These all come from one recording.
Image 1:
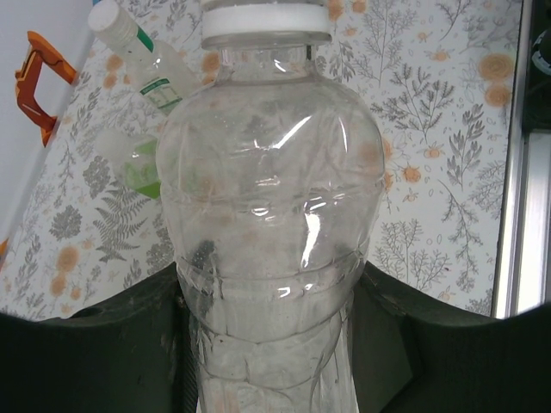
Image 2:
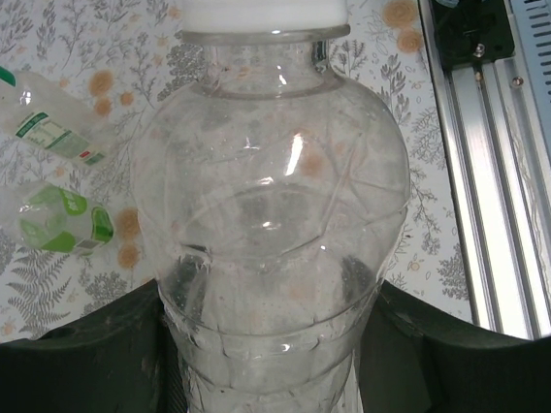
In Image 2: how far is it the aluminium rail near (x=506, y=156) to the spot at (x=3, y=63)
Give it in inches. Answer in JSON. {"result_in": 28}
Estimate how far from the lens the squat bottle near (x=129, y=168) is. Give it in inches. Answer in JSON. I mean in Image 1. {"result_in": 15}
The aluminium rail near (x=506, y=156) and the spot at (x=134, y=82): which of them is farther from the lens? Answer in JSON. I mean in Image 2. {"result": "spot at (x=134, y=82)"}
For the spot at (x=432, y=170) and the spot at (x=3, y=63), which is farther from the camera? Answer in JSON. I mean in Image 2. {"result": "spot at (x=3, y=63)"}
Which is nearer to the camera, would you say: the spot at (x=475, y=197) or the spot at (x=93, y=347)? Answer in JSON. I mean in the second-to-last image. {"result": "spot at (x=93, y=347)"}
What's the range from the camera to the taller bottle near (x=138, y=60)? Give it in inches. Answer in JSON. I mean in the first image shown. {"result_in": 15}
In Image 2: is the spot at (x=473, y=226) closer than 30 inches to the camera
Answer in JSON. {"result": true}
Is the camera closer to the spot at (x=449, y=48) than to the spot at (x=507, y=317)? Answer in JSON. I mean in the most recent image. {"result": false}
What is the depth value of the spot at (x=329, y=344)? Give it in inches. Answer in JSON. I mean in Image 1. {"result_in": 4}
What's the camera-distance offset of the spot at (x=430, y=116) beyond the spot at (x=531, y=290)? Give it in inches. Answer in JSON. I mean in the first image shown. {"result_in": 3}
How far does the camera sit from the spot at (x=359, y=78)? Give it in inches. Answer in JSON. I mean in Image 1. {"result_in": 18}
